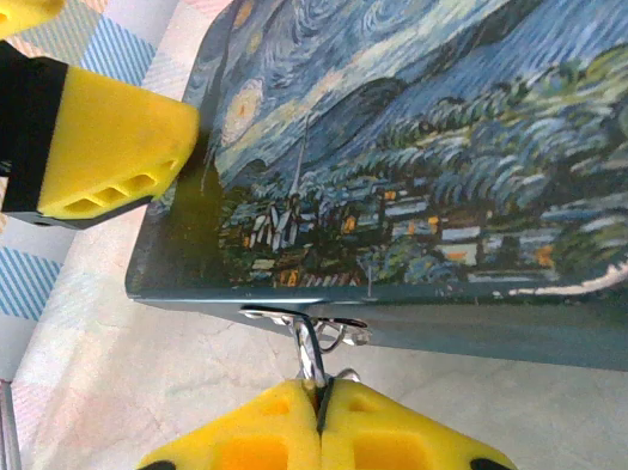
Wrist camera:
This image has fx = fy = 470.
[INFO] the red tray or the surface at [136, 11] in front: Not found
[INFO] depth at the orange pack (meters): Can't see any orange pack
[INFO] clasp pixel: [296, 316]
